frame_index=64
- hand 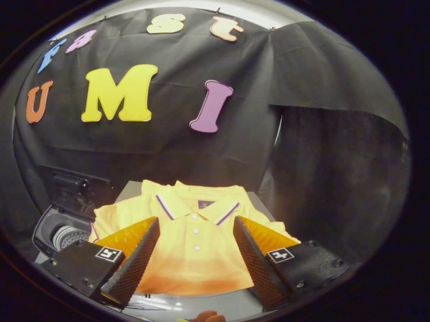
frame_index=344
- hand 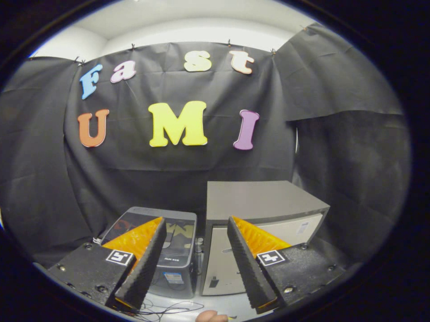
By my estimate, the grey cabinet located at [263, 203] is 15.3 inches from the camera.
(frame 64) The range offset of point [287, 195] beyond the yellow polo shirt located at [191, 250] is 16.3 inches.
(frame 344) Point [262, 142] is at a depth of 35.8 inches.
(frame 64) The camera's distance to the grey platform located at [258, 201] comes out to 14.2 inches.
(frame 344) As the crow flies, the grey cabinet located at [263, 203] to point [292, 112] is 30.1 inches.
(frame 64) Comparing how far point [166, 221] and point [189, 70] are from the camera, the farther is point [189, 70].
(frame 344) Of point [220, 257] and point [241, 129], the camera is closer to point [220, 257].
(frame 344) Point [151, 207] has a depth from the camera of 36.4 inches.
